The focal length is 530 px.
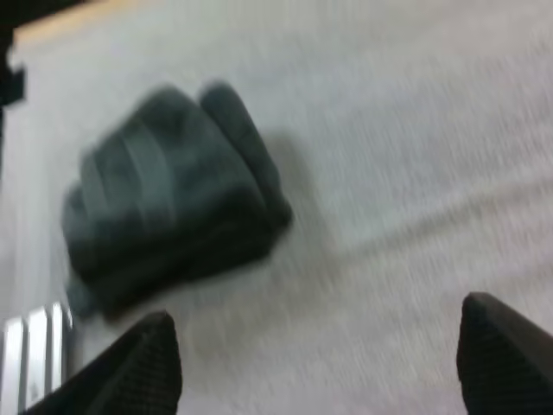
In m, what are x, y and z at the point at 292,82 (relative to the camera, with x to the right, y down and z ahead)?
(0.004, -0.125, 0.493)

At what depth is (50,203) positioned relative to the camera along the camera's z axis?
0.469m

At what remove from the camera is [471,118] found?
420 mm

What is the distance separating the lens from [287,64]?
0.510 metres

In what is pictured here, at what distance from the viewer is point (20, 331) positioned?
0.386m

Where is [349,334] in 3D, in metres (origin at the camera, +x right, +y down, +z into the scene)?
(0.039, 0.075, 0.337)

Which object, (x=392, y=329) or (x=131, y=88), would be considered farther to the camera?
(x=131, y=88)

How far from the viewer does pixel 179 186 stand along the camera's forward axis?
0.371m

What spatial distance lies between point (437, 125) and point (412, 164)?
44mm

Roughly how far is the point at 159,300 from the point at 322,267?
0.121 m

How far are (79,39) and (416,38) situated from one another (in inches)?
15.21

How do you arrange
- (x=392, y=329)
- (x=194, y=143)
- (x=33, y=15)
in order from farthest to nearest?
(x=33, y=15) > (x=194, y=143) > (x=392, y=329)

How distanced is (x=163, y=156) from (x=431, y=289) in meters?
0.217

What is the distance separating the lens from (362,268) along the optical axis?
36.3cm

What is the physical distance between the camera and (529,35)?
458 millimetres

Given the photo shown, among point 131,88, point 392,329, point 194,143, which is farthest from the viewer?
point 131,88

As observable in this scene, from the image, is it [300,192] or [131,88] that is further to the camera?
[131,88]

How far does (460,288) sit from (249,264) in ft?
0.481

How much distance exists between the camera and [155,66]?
21.87 inches

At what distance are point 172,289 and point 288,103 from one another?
20.0cm

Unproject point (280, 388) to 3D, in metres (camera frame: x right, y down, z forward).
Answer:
(-0.005, 0.106, 0.327)

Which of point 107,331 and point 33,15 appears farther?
point 33,15

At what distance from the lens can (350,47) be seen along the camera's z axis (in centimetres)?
50.3
